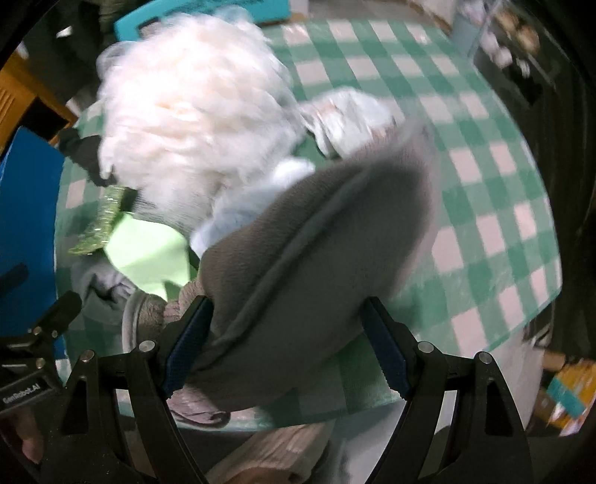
Who is nearer to the camera, the spot at pixel (171, 112) or the spot at pixel (266, 163)?
spot at pixel (171, 112)
How far is the spot at pixel (375, 66) from where the picture was taken, in centimetres? Digits only.
19.1
Is distance camera to the spot at pixel (412, 76) smaller than 9 centimeters?
no
Camera-to-spot at pixel (133, 336) range, in centimetres? Digits only.
9.6
Distance of the spot at pixel (185, 136) from the lens, in centimetres? Digits only.
10.3
Is the spot at pixel (285, 152) out past 34 centimeters from the camera?
no
